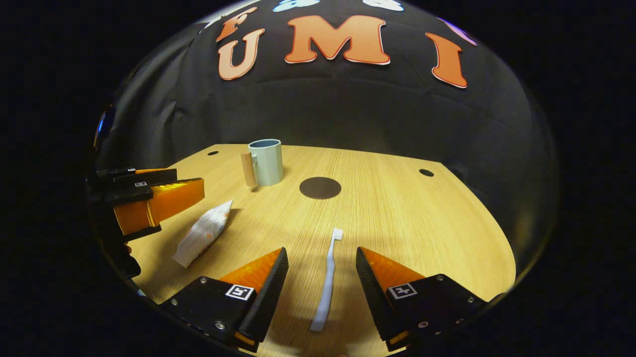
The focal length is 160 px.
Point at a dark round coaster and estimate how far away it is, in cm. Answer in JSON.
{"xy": [319, 188], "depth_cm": 34.9}
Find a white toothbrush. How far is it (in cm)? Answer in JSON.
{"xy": [328, 277], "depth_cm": 15.8}
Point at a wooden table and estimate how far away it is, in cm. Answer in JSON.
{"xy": [397, 213], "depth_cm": 27.2}
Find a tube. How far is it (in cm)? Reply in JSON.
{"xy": [200, 233], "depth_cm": 17.8}
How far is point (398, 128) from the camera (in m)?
0.49
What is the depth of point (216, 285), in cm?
6.1
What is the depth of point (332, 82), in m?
0.43
